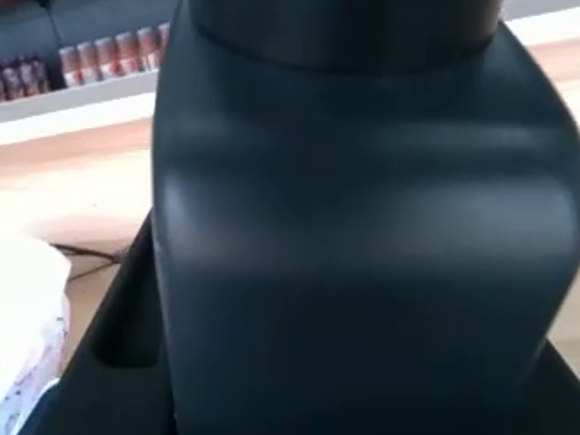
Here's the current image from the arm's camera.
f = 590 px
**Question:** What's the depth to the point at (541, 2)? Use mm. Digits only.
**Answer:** 443

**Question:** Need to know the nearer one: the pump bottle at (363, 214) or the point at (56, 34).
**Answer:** pump bottle at (363, 214)

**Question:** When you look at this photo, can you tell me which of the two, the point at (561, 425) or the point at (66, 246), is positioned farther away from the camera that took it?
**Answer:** point at (66, 246)

